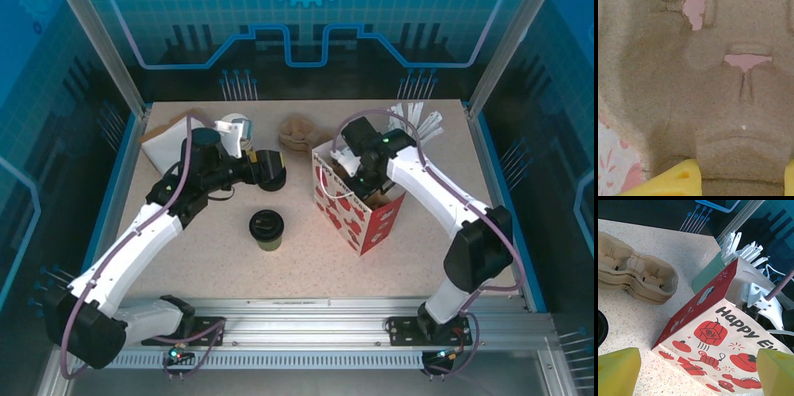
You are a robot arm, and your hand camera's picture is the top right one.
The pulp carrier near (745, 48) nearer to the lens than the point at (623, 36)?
Nope

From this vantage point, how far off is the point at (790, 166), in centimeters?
8.3 cm

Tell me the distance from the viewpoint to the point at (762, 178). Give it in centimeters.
8.6 cm

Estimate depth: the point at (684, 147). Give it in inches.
3.8 in

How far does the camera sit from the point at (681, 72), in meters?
0.105 m

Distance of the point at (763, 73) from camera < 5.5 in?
Yep

